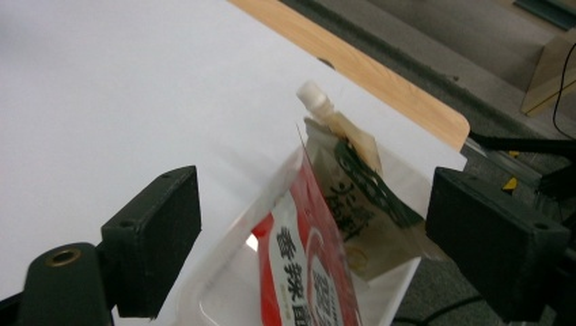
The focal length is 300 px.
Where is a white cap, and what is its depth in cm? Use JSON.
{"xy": [317, 102], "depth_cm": 22.1}
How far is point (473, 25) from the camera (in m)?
1.59
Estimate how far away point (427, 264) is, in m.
1.02
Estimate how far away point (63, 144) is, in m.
0.34
